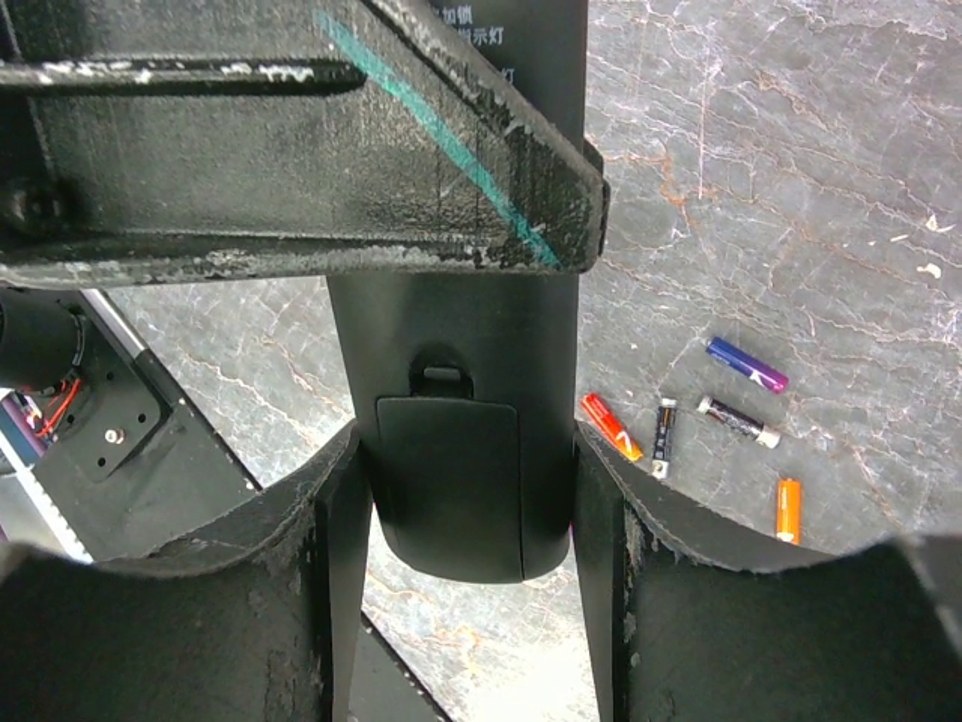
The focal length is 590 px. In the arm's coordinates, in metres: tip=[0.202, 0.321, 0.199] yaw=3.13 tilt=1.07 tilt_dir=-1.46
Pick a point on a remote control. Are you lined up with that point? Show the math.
Remote control: pixel (450, 346)
Going straight down, the gripper lands at: (469, 433)
Error right in the picture ≈ 0.008 m, after correcting for the viewing angle (in raw pixels, the point is left of the landing spot)
Error up in the picture ≈ 0.012 m
Picture right, in the arm's axes = (cos(yaw), sin(yaw)) = (cos(3.13), sin(3.13)) = (-1.000, 0.012)
Picture up, in the arm's axes = (-sin(yaw), cos(yaw)) = (-0.012, -1.000)
Move = error right × picture right + error up × picture up = 0.008 × (-1.000, 0.012) + 0.012 × (-0.012, -1.000) = (-0.008, -0.012) m
Goal = tip + move = (0.202, 0.321) + (-0.008, -0.012) = (0.194, 0.309) m
Distance to move = √((-0.008)² + (-0.012)²) = 0.014 m
Lined up (within 0.02 m)? 0.014 < 0.02, so yes
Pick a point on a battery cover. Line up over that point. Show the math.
Battery cover: pixel (448, 489)
Going straight down, the gripper lands at: (469, 433)
Error right in the picture ≈ 0.002 m
Error up in the picture ≈ -0.013 m
Picture right, in the arm's axes = (cos(yaw), sin(yaw)) = (cos(3.13), sin(3.13)) = (-1.000, 0.012)
Picture up, in the arm's axes = (-sin(yaw), cos(yaw)) = (-0.012, -1.000)
Move = error right × picture right + error up × picture up = 0.002 × (-1.000, 0.012) + (-0.013) × (-0.012, -1.000) = (-0.002, 0.013) m
Goal = tip + move = (0.202, 0.321) + (-0.002, 0.013) = (0.200, 0.334) m
Distance to move = √((-0.002)² + 0.013²) = 0.013 m
Lined up before the move (within 0.02 m)? 0.013 < 0.02, so yes
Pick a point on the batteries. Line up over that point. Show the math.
Batteries: pixel (738, 421)
Going straight down, the gripper lands at: (469, 433)
Error right in the picture ≈ 0.101 m
Error up in the picture ≈ 0.012 m
Picture right, in the arm's axes = (cos(yaw), sin(yaw)) = (cos(3.13), sin(3.13)) = (-1.000, 0.012)
Picture up, in the arm's axes = (-sin(yaw), cos(yaw)) = (-0.012, -1.000)
Move = error right × picture right + error up × picture up = 0.101 × (-1.000, 0.012) + 0.012 × (-0.012, -1.000) = (-0.101, -0.011) m
Goal = tip + move = (0.202, 0.321) + (-0.101, -0.011) = (0.101, 0.310) m
Distance to move = √((-0.101)² + (-0.011)²) = 0.102 m
Lined up before the move (within 0.02 m)? 0.102 ≥ 0.02, so no
